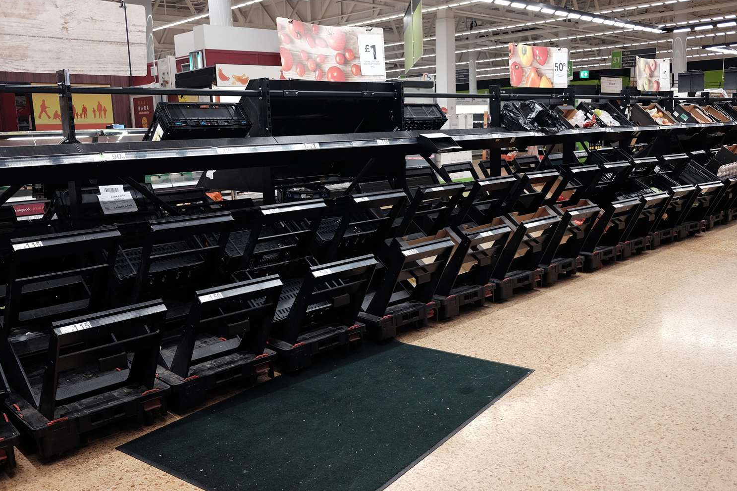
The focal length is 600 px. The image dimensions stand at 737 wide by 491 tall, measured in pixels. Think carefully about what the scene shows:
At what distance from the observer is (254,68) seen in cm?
798

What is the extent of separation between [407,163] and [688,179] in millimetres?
3302

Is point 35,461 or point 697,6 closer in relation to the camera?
point 35,461

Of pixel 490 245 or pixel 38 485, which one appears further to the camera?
pixel 490 245

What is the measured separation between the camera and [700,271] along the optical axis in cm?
505

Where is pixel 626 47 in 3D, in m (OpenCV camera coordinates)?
(10.32, -7.94, 23.65)

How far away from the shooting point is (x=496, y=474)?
86.9 inches

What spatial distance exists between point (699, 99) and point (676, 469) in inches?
295

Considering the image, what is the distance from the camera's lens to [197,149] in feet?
9.37

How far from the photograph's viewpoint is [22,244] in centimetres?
234

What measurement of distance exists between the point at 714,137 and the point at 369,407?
773 centimetres

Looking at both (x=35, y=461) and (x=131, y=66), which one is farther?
(x=131, y=66)

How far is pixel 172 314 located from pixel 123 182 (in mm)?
783

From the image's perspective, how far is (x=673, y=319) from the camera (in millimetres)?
3866

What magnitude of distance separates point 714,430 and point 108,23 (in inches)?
129

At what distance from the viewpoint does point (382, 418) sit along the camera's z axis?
267 cm

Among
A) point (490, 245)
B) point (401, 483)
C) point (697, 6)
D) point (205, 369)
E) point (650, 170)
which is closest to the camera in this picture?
point (401, 483)

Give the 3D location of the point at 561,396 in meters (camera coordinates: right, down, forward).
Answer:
(0.91, 0.72, 2.82)

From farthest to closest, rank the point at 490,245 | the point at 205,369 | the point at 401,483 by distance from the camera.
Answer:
the point at 490,245 > the point at 205,369 > the point at 401,483

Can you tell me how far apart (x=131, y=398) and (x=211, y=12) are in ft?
23.4

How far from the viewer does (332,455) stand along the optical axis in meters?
2.37

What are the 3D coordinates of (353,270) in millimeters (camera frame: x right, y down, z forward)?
(-81, 132, 3204)

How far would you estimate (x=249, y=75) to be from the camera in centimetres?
793
